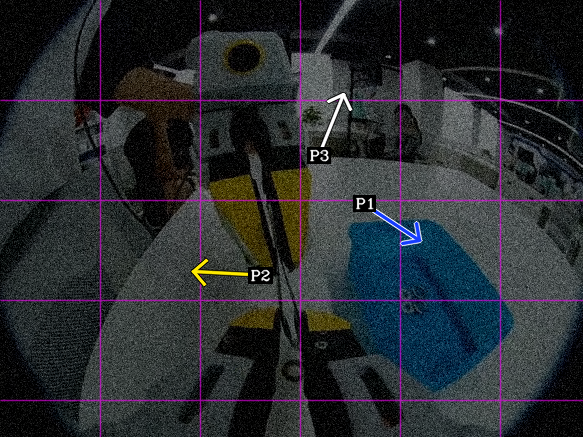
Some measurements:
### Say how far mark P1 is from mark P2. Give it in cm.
27.3

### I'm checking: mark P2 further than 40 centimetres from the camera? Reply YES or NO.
NO

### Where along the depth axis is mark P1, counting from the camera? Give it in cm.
19.8

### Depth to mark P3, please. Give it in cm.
350.2

